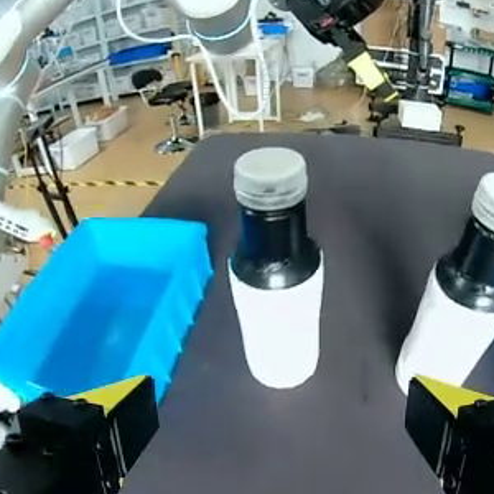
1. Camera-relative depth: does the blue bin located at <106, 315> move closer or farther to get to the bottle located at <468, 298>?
closer
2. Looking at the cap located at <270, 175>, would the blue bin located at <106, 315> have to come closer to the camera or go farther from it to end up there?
closer
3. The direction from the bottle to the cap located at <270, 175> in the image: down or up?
up
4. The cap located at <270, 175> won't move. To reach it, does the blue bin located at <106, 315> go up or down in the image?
up
